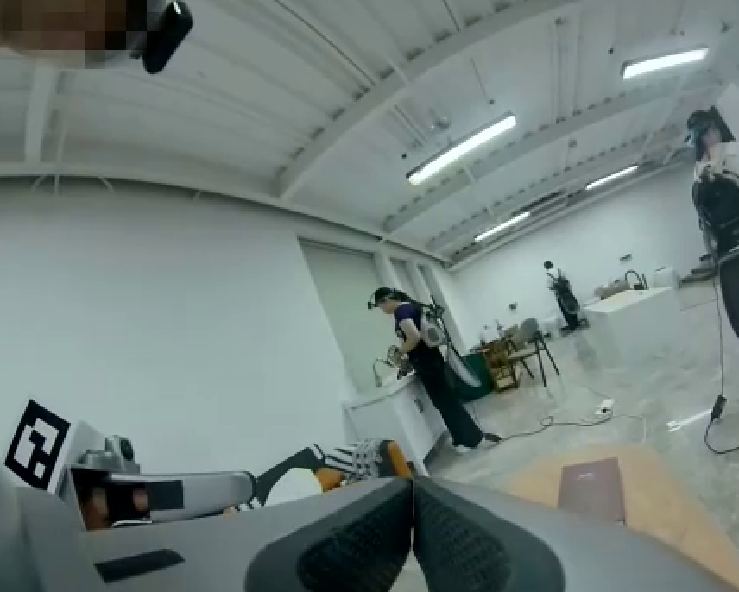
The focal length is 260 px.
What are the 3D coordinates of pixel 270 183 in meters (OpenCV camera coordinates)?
(-0.950, -1.077, 2.457)

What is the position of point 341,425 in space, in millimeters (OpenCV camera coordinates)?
(-264, 1059, 2000)

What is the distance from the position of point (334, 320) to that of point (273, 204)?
1320 millimetres

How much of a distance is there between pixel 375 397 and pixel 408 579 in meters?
1.267

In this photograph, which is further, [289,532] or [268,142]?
[268,142]

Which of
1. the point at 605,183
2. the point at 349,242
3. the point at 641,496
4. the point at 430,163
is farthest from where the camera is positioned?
the point at 605,183

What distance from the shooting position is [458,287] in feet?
18.249

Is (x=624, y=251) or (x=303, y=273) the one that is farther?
(x=624, y=251)

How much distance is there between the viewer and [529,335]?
2875mm

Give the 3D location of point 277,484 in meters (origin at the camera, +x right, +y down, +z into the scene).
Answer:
(-0.588, 1.065, 1.269)

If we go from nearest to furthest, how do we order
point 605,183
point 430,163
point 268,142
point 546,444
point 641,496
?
1. point 641,496
2. point 546,444
3. point 268,142
4. point 430,163
5. point 605,183

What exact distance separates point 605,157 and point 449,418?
5.519 metres

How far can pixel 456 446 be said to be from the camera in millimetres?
2010

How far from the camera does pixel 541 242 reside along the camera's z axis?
15.514 ft

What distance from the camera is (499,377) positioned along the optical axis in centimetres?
317.5

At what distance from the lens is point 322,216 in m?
3.025

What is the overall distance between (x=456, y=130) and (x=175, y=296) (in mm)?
3009

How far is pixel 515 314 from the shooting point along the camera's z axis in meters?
4.899

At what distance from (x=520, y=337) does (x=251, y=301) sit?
3103mm

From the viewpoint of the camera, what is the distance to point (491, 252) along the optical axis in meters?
5.211

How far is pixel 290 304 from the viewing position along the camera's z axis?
7.482 feet

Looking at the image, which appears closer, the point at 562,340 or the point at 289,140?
the point at 289,140

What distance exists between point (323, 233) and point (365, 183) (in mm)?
762
